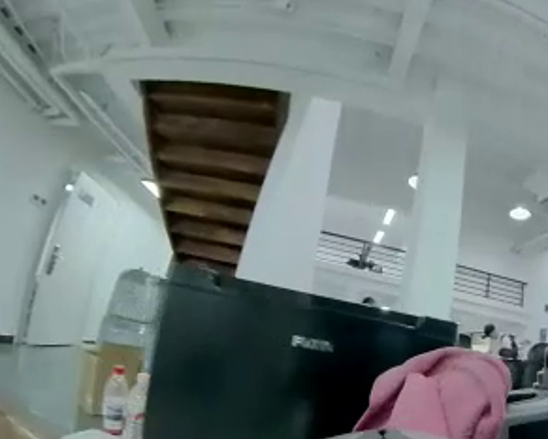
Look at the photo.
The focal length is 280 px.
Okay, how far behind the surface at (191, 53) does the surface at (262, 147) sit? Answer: roughly 0.58 m
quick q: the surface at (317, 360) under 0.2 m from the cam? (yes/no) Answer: no
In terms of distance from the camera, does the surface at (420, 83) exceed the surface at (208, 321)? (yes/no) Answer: yes
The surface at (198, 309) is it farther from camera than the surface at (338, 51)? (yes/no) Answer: no
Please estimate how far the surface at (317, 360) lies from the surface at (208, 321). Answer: roughly 0.15 m
